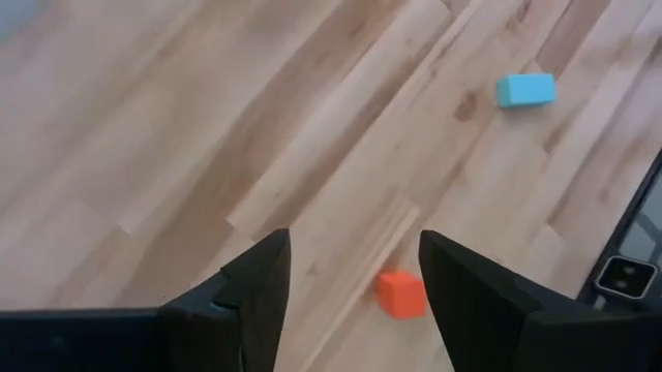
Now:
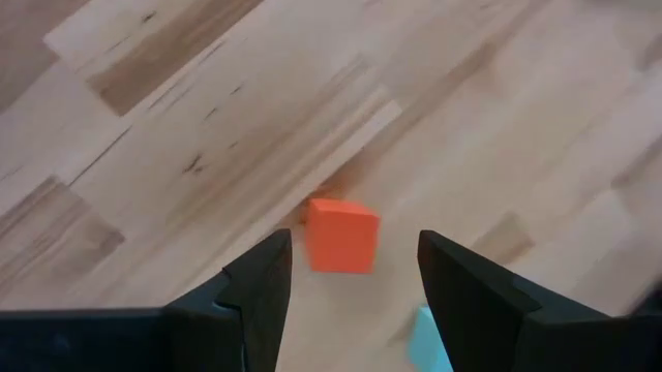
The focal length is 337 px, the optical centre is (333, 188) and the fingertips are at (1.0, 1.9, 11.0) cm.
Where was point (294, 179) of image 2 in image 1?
[368, 265]
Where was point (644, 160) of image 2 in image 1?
[561, 204]
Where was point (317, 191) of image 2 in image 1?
[381, 269]
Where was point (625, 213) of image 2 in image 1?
[558, 237]
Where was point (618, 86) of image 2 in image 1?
[535, 165]
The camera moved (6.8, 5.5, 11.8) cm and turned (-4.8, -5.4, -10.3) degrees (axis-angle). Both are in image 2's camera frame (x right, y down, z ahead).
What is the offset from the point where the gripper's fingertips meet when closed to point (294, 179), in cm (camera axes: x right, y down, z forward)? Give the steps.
In image 1: (368, 265)
Lens distortion: small
Without the rotation = (368, 265) rotated by (4.8, 5.4, 10.3) degrees = (388, 244)
Parallax in x = 388 − 294 = 94 px
Pixels from centre = 388 − 333 = 55 px
Depth = (focal length × move right − pixels from centre × move ahead) / parallax = (337 × 6.8 − 55 × 11.8) / 94 = (2291.6 − 649) / 94 = 1642.6 / 94 = 17.5 cm
Right of the camera = (x − centre x) × depth / focal length = (294 − 333) × 17.5 / 337 = -2.0 cm
Down from the camera = (y − centre y) × depth / focal length = (179 − 188) × 17.5 / 337 = -0.5 cm
From the fingertips = (right, down, depth) − fingertips = (-2.0, -0.5, 17.5) − (1.0, 1.9, 11.0) = (-3.0, -2.4, 6.5) cm
Between the fingers? no
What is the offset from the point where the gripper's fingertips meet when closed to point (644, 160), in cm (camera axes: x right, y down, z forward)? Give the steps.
In image 1: (561, 204)
Lens distortion: small
Without the rotation = (561, 204) rotated by (4.8, 5.4, 10.3) degrees = (604, 222)
Parallax in y = 222 − 160 = 62 px
Pixels from centre = 222 − 188 = 34 px
Depth = (focal length × move down − pixels from centre × move ahead) / parallax = (337 × 5.5 − 34 × 11.8) / 62 = (1853.5 − 401.2) / 62 = 1452.3 / 62 = 23.4 cm
Right of the camera ≈ 22.0 cm
Down from the camera ≈ -2.0 cm
From the fingertips = (right, down, depth) − fingertips = (22.0, -2.0, 23.4) − (1.0, 1.9, 11.0) = (21.0, -3.9, 12.4) cm
Between the fingers? no
